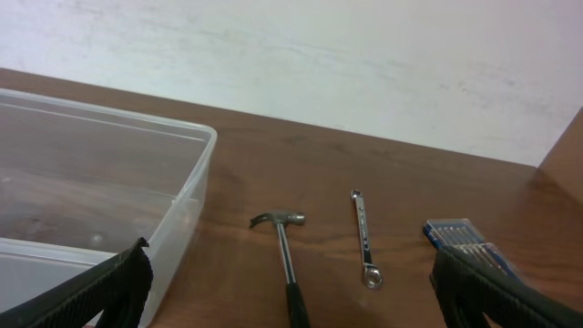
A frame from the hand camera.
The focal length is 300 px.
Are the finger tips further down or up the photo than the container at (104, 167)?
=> Down
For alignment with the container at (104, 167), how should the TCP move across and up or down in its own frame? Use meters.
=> Left: 0.22 meters, down: 0.08 meters
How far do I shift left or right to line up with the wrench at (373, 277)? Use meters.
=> Right: 0.09 meters
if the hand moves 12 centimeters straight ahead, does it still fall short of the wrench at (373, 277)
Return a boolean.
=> True
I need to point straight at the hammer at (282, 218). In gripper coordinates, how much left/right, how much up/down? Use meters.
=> Left: 0.01 meters, down: 0.14 meters
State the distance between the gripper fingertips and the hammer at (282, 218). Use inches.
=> Around 10 inches
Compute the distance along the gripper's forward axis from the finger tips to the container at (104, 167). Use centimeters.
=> Around 24 centimeters
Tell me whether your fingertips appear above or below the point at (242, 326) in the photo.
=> Above
